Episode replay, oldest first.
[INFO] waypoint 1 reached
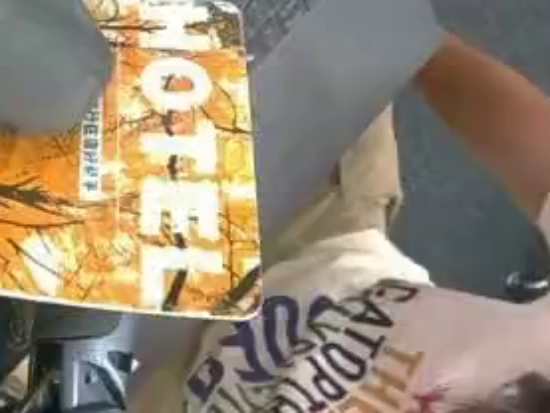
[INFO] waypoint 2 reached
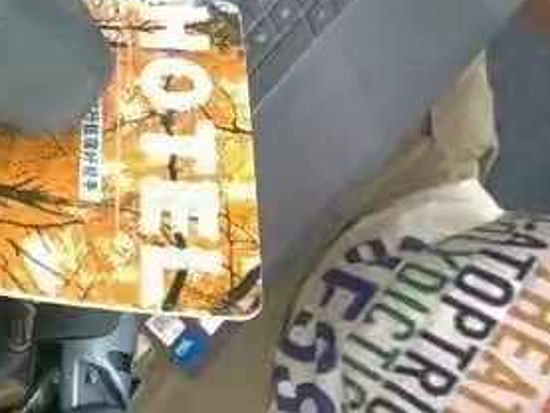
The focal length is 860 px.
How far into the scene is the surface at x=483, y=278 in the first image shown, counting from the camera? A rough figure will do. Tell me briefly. Approximately 2.28 meters.
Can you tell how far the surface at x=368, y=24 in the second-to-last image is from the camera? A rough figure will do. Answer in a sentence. It's roughly 0.59 meters from the lens.
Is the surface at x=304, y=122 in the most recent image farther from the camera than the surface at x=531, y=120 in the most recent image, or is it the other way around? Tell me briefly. The surface at x=531, y=120 in the most recent image.
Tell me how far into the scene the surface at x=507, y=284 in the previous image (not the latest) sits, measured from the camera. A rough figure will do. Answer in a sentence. It's 2.35 meters away.
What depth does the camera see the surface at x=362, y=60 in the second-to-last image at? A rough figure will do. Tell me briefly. 0.59 meters.
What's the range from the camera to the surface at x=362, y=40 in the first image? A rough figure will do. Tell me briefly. Roughly 0.59 meters.
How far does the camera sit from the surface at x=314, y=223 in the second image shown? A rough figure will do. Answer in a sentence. It's 0.55 meters away.
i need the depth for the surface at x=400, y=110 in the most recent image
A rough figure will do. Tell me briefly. 0.57 meters, roughly.
